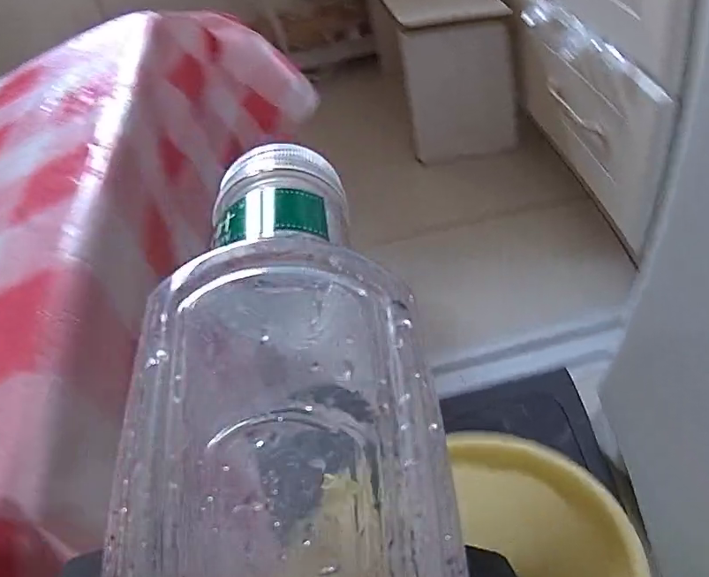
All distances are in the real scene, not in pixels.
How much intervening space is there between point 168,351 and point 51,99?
370mm

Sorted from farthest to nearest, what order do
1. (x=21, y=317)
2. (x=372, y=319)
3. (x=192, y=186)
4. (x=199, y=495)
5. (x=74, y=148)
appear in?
(x=192, y=186) > (x=74, y=148) > (x=21, y=317) > (x=372, y=319) > (x=199, y=495)

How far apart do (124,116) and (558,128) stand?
617 mm

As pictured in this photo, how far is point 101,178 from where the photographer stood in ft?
0.841

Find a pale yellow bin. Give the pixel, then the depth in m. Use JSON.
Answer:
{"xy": [552, 514], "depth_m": 0.315}

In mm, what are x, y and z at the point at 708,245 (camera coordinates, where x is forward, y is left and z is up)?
(266, -205, 33)

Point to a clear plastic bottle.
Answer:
(287, 504)

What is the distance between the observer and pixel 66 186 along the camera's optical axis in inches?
10.10

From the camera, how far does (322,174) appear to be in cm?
15.7

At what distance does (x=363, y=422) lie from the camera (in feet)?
0.296

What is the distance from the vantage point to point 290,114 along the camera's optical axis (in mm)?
653

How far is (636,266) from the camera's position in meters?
0.686

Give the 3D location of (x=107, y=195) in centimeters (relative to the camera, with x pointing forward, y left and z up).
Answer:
(25.2, 12.3, 5.0)

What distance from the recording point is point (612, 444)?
1.761 ft

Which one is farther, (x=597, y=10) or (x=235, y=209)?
(x=597, y=10)

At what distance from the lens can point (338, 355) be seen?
0.099 metres

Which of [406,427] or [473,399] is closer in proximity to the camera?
[406,427]

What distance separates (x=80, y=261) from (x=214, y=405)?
0.159m

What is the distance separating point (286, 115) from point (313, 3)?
589 millimetres
